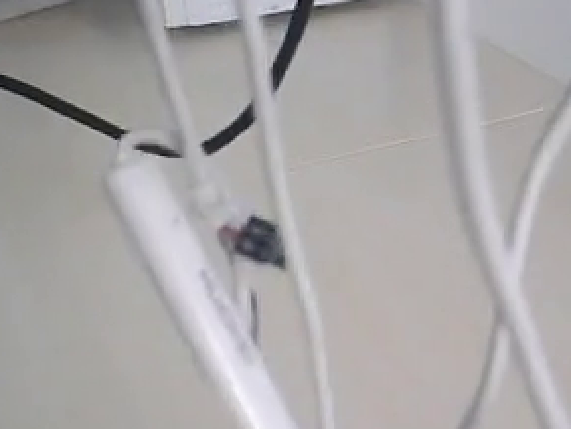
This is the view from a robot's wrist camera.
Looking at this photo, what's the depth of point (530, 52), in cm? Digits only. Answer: 104.7
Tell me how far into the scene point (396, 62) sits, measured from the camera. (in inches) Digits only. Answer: 43.2
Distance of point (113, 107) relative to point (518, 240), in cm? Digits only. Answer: 48.4
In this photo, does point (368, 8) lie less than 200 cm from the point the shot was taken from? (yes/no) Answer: Yes
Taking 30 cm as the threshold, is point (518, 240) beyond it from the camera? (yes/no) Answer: Yes
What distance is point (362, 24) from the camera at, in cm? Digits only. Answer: 120.9
